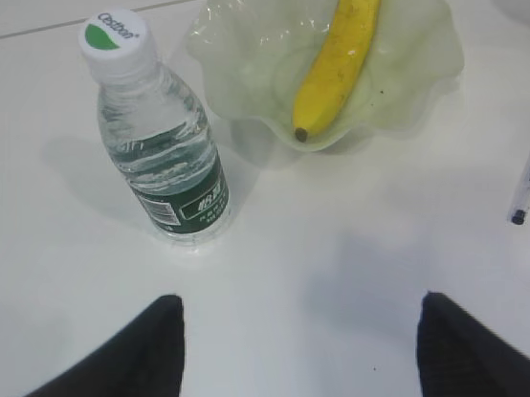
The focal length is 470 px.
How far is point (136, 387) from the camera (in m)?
0.09
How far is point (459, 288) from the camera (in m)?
0.33
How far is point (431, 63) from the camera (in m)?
0.39
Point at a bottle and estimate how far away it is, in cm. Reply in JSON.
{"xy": [162, 152], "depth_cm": 25.3}
